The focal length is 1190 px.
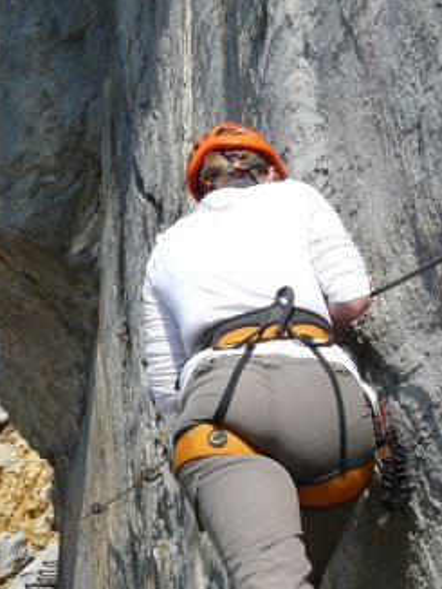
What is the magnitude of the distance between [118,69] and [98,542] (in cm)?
377

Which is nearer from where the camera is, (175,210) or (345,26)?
(345,26)

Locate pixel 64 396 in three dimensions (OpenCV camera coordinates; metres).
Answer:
(-1.58, 1.03, 11.93)

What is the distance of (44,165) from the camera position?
1035 centimetres

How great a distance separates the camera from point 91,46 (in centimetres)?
1046

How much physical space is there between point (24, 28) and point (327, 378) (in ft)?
26.6

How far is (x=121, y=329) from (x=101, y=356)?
128cm

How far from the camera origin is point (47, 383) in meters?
12.0

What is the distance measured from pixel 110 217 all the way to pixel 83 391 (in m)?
2.86

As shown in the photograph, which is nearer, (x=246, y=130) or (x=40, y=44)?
(x=246, y=130)

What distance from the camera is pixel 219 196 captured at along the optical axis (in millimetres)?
3848

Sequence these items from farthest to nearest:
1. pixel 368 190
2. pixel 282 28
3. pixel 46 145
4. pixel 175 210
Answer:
pixel 46 145 → pixel 175 210 → pixel 282 28 → pixel 368 190

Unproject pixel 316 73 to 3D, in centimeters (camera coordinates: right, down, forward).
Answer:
(32, -74, 413)

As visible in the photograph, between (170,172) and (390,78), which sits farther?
(170,172)

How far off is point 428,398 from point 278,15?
178 cm

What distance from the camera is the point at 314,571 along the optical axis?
3.32 metres

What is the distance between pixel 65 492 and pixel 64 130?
4406 mm

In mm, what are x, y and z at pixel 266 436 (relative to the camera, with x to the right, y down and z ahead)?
(119, 373, 3130)

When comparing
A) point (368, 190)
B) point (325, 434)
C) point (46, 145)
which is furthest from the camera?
point (46, 145)

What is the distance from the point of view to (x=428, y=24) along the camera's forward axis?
10.9 feet

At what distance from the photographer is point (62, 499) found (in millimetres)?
13277

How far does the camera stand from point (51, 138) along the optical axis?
10.3 m

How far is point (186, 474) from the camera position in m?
3.20
